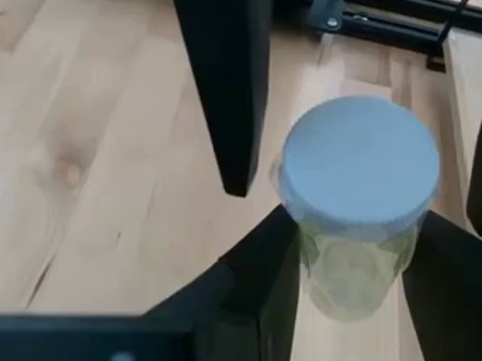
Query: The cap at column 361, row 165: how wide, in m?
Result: 0.026 m
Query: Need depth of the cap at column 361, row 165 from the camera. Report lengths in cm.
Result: 7.7 cm
